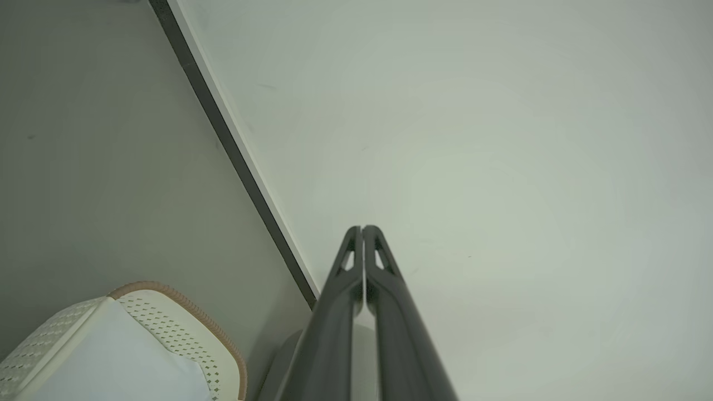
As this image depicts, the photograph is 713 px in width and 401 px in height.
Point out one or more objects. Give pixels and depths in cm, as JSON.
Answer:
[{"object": "basket", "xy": [179, 328], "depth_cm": 42.3}]

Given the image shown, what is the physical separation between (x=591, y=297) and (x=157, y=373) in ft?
3.776

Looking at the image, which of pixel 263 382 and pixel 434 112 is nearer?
pixel 434 112

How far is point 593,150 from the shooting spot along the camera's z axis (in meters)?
0.637

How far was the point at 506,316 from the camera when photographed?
3.047 feet

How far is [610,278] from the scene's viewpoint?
0.801 metres

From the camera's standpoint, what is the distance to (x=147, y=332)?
0.422 metres

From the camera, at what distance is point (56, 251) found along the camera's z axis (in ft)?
1.184

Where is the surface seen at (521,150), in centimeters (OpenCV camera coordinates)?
(39.8, -15.3, 65.9)

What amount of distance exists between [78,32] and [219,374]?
0.645 m

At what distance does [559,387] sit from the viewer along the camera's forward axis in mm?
1091

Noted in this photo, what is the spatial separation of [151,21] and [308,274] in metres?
0.786

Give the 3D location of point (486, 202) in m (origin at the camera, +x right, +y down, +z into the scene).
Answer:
(0.346, -0.029, 0.735)

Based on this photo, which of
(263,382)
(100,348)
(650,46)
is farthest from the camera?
(263,382)

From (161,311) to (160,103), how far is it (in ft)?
1.453

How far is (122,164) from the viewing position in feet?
1.551

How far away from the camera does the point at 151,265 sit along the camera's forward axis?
0.494 meters

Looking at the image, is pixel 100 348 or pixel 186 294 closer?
pixel 100 348
